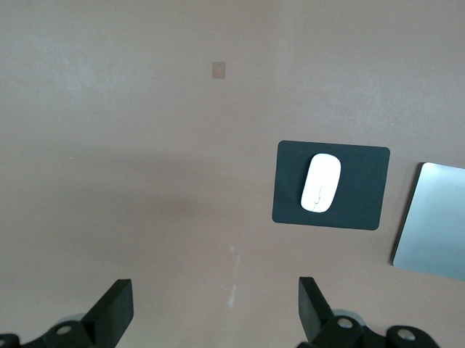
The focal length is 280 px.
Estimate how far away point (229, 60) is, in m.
0.513
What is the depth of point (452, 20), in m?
0.474
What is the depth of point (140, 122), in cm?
54.6
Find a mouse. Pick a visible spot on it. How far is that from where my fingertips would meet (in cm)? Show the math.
Where the fingertips would meet: at (217, 283), depth ~ 16.4 cm
Mouse: at (323, 174), depth ~ 51.3 cm
Ahead = object depth - fingertip depth = 51.3 - 16.4 = 34.9 cm
Right of the fingertips ~ 17.2 cm
Down from the fingertips ~ -6.7 cm
Distance = sqrt(ahead**2 + right**2 + down**2) = sqrt(34.9**2 + 17.2**2 + (-6.7)**2) = 39.5 cm
